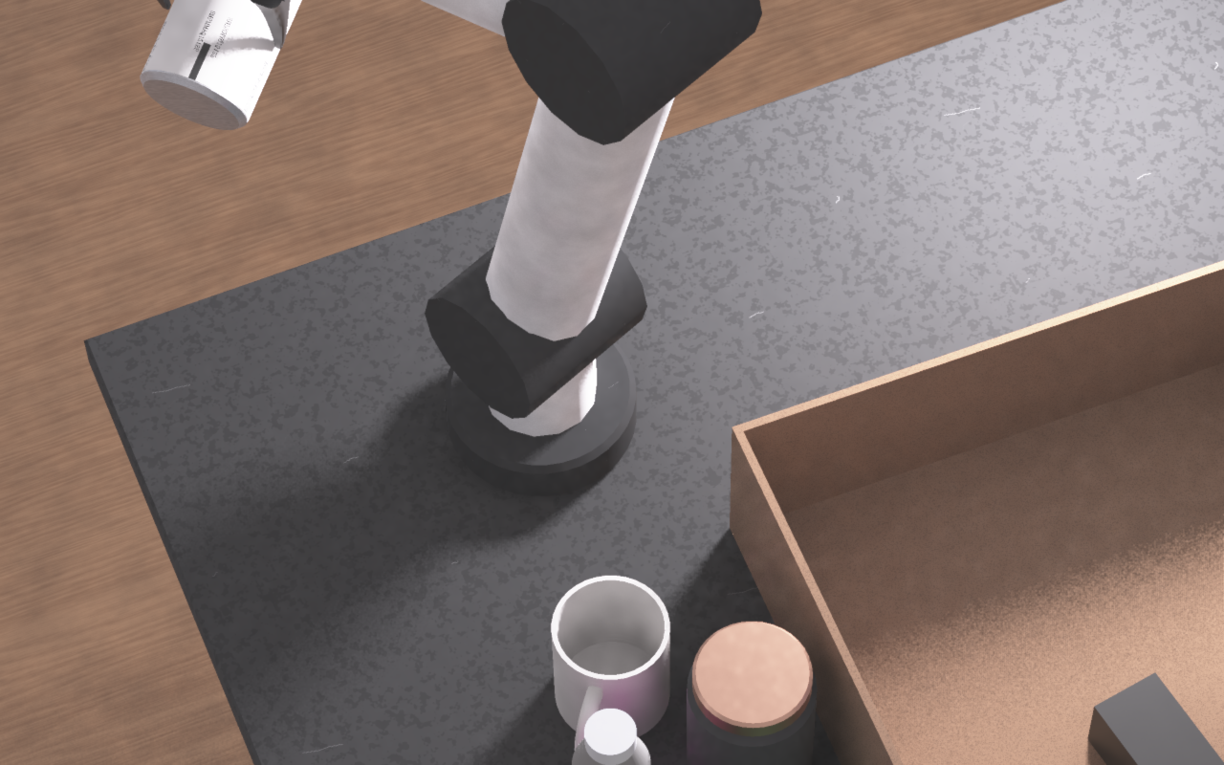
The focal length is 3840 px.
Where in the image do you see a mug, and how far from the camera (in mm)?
(611, 652), 2375 mm

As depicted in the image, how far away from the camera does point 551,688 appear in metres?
2.367

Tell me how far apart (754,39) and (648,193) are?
4.203ft

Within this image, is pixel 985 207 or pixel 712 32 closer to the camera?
pixel 712 32

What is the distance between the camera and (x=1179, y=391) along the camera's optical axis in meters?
2.473

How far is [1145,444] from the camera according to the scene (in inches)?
96.54

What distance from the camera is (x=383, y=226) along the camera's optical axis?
3.708m

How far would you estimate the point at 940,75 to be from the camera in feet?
8.585

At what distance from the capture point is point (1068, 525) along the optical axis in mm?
2421

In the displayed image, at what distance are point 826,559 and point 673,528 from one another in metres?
0.099

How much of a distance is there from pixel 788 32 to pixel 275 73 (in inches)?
20.14

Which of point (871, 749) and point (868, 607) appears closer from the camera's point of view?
point (871, 749)

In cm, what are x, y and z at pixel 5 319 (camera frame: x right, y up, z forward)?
(-57.8, 6.0, 365.5)

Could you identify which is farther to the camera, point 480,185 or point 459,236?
point 480,185

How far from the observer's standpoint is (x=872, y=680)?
93.03 inches

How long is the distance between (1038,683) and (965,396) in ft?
0.604

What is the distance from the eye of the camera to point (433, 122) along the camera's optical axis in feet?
12.382

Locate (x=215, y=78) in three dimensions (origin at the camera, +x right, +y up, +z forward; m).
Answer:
(-0.250, 0.191, 2.419)
